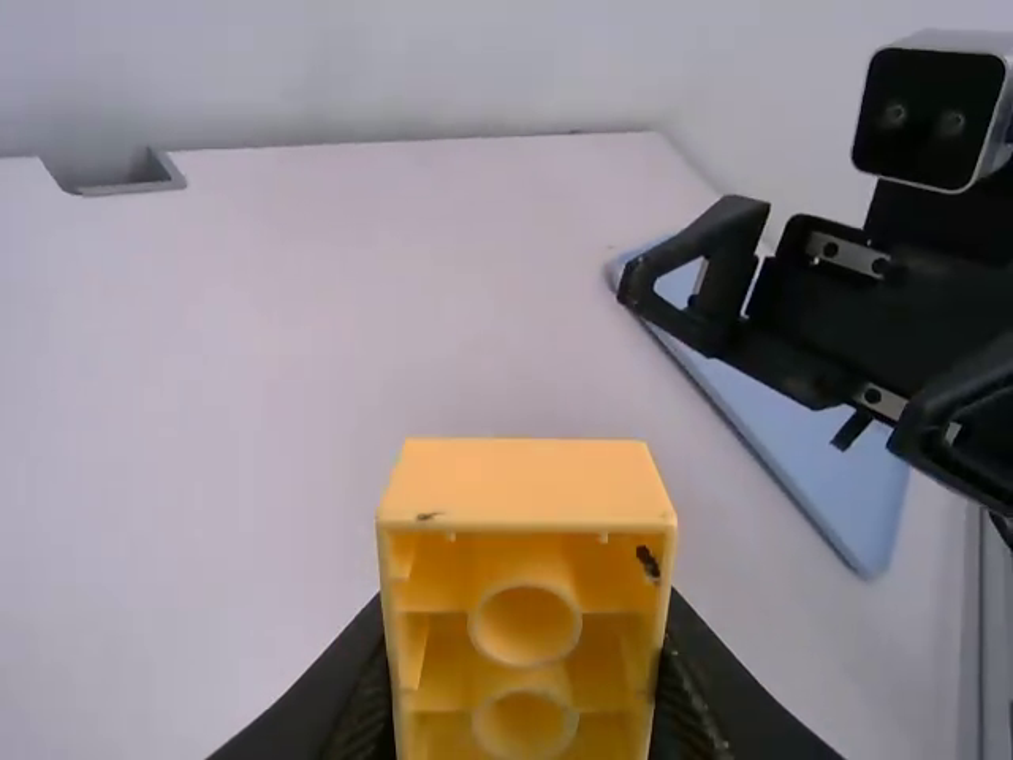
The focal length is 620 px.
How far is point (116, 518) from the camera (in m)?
0.253
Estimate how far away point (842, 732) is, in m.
0.418
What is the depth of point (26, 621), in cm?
21.9
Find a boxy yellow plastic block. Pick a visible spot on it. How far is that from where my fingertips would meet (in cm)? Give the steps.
Where the fingertips would meet: pixel (523, 610), depth ≈ 9.5 cm
Boxy yellow plastic block: pixel (529, 550), depth ≈ 6.8 cm
Ahead = object depth - fingertip depth = 6.8 - 9.5 = -2.7 cm
Right of the fingertips ≈ 0.1 cm
Down from the fingertips ≈ -1.7 cm
Total distance = √(ahead² + right² + down²) = √((-2.7)² + 0.1² + (-1.7)²) = 3.2 cm
